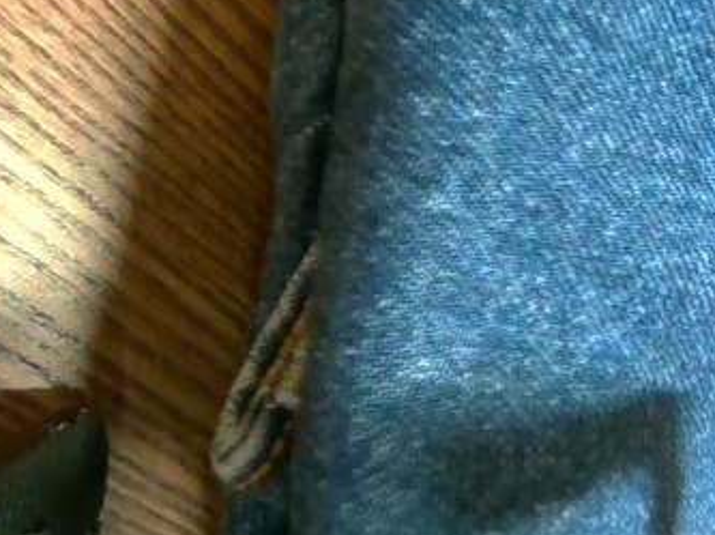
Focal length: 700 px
How far left or right should I steer the arm to line up with the jeans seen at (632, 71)?
Answer: right: 2.5 cm
Vertically, in the tool's frame, how far is it from the tool tip's line to the jeans?
Answer: up: 5.1 cm
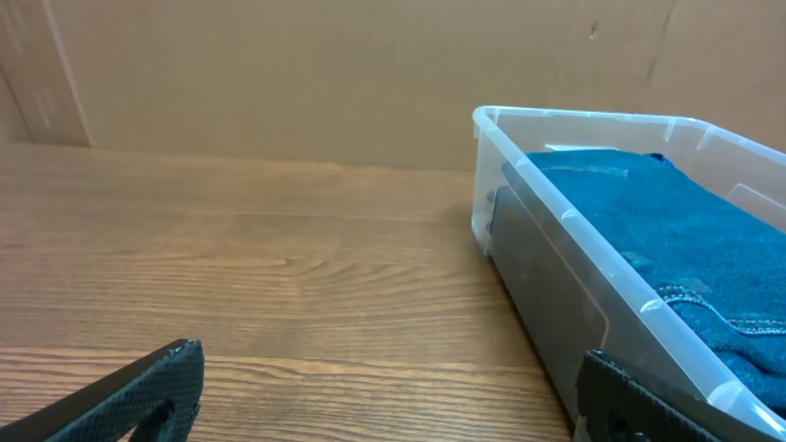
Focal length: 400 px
How far left or right should I steer the arm to line up with the jeans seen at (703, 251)?
Answer: right: 19.8 cm
